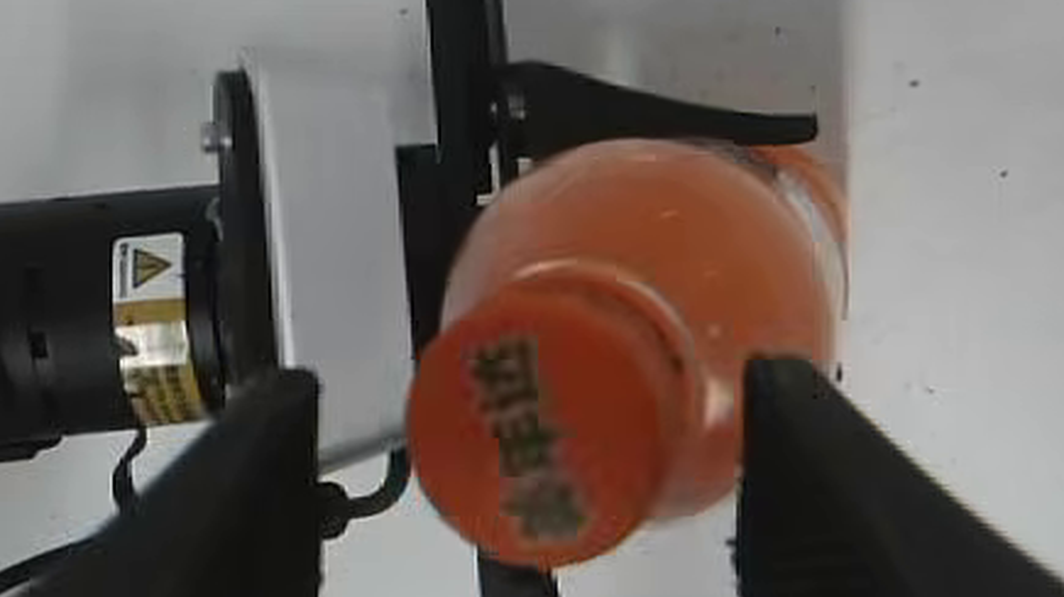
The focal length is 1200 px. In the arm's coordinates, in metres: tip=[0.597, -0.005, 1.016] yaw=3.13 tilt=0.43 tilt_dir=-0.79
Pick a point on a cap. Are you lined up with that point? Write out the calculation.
Cap: pixel (554, 441)
Where the gripper would land: (533, 448)
Gap right in the image ≈ 0.002 m
Gap up in the image ≈ 0.001 m
Image right, in the arm's axes = (cos(yaw), sin(yaw)) = (cos(3.13), sin(3.13)) = (-1.000, 0.012)
Image up, in the arm's axes = (-sin(yaw), cos(yaw)) = (-0.012, -1.000)
Move = gap right × image right + gap up × image up = 0.002 × (-1.000, 0.012) + 0.001 × (-0.012, -1.000) = (-0.002, -0.001) m
Goal = tip + move = (0.597, -0.005) + (-0.002, -0.001) = (0.595, -0.006) m
Length of the move = √((-0.002)² + (-0.001)²) = 0.002 m
Lined up (within 0.02 m)? 0.002 < 0.02, so yes
